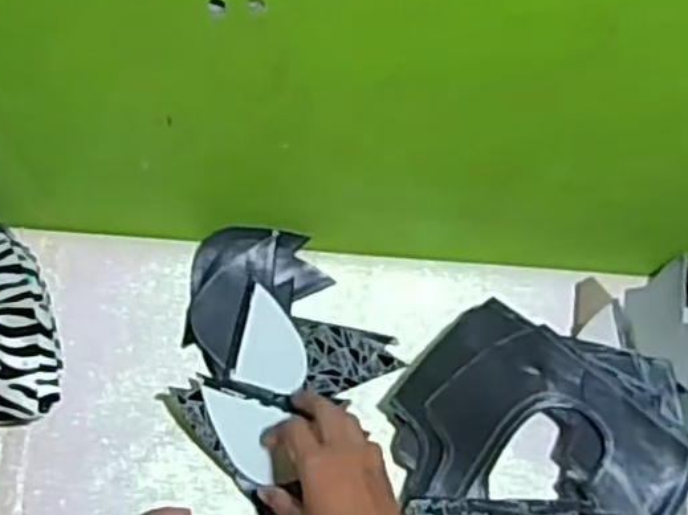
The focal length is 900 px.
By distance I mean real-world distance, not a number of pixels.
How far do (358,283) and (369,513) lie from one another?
0.25 m

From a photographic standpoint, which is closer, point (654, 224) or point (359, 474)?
point (359, 474)

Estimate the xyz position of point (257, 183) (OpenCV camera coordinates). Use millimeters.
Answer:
(-71, -60, 727)

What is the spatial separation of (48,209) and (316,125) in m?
0.27

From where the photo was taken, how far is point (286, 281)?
79.0 centimetres

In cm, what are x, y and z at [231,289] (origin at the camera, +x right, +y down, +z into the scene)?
(-9.7, 2.7, 76.4)

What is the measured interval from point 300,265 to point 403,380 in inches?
5.30

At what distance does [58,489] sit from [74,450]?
34 millimetres

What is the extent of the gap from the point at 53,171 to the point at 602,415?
48.7 centimetres

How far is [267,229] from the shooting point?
79.1 cm

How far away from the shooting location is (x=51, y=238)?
0.78 metres

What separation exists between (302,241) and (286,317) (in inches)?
3.00

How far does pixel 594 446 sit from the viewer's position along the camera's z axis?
74.9 cm

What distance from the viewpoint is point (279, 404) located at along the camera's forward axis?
72.2 cm

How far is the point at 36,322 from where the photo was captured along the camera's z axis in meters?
0.69

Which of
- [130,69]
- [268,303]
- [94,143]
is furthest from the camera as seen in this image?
[268,303]

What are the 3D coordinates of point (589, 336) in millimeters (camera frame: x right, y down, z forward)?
(206, 69, 819)

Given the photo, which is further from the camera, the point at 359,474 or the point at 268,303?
the point at 268,303

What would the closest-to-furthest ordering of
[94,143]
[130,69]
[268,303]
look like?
1. [130,69]
2. [94,143]
3. [268,303]

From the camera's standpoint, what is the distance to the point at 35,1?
1.828 feet

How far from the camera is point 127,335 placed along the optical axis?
0.76 meters

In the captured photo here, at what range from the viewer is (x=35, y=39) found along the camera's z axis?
1.931 feet

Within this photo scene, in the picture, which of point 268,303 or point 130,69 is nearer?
point 130,69
